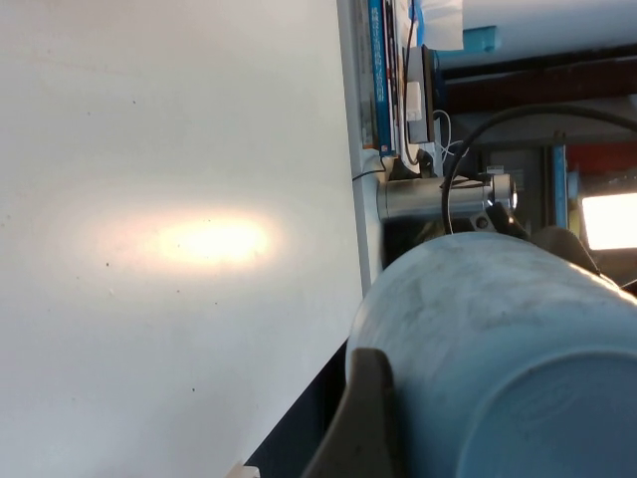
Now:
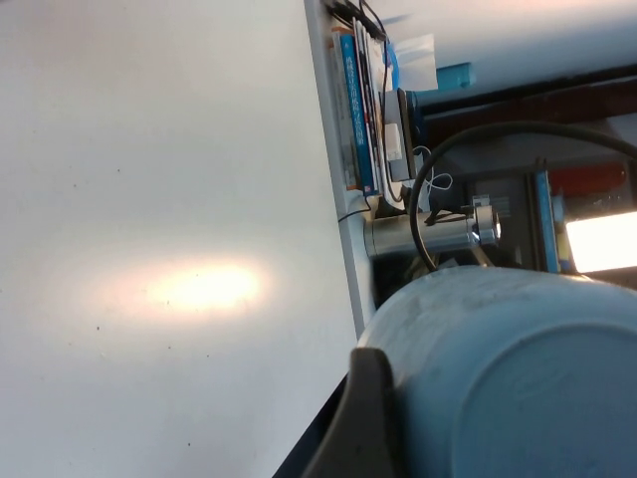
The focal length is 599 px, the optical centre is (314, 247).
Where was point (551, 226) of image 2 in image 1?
[565, 202]
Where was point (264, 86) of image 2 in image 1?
[286, 31]
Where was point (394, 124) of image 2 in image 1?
[416, 83]
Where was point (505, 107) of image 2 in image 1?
[527, 76]
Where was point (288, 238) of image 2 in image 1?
[301, 192]
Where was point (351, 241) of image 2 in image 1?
[364, 202]
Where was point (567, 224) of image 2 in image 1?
[583, 200]
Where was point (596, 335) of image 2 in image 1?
moved
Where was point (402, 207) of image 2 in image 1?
[417, 171]
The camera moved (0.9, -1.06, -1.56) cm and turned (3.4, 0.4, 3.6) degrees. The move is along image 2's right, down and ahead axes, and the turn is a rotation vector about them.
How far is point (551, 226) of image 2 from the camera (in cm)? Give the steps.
Match in image 1: (565, 202)
Lens distortion: small
Without the rotation = (565, 202) rotated by (-3.4, -0.4, -3.6) degrees = (557, 222)
Disparity in x = 557 - 551 = 6 px, too small to triangulate
Depth ~ 202.8 cm
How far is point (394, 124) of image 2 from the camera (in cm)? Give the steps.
Match in image 1: (416, 83)
Lens distortion: small
Without the rotation = (416, 83) rotated by (-3.4, -0.4, -3.6) degrees = (401, 115)
Disparity in y = 115 - 124 = -9 px, too small to triangulate
Depth ~ 99.0 cm
